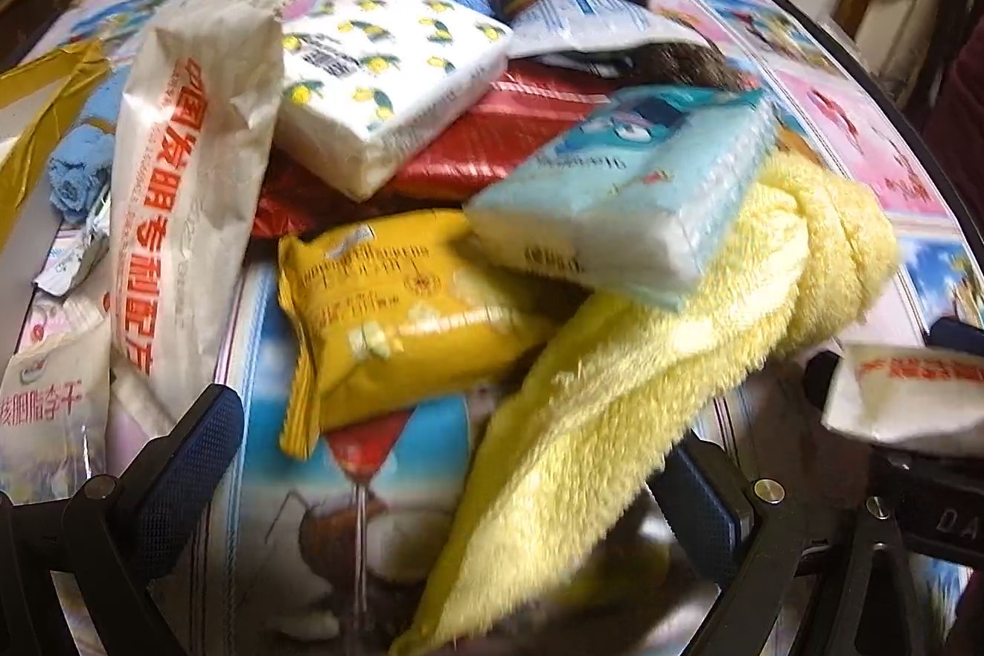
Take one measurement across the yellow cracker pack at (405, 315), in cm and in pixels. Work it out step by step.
Actual size ~ 4.6 cm
Endpoints: (366, 222), (439, 395)
Size in the image = sqrt((439 - 366)**2 + (395 - 222)**2) = 188 px
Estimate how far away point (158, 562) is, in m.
0.060
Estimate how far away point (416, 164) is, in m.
0.122
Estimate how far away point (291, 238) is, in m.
0.124
